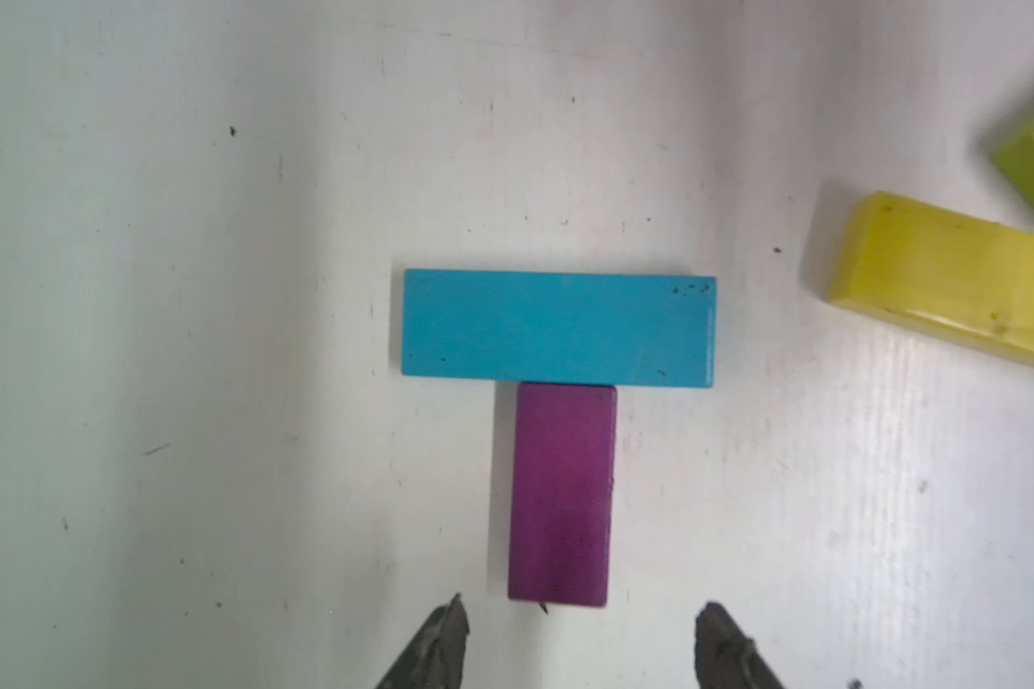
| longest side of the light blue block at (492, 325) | 3 in |
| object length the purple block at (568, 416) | 2 in |
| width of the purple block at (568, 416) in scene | 1 in |
